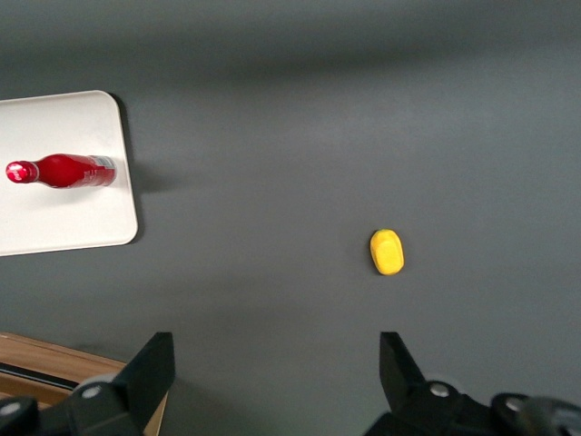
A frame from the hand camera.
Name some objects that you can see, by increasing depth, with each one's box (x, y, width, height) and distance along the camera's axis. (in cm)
red bottle: [5, 154, 111, 34], 47.5 cm
yellow oval object: [370, 229, 34, 46], 58.0 cm
brown wooden box: [0, 333, 167, 103], 61.6 cm
white tray: [0, 91, 137, 165], 62.2 cm

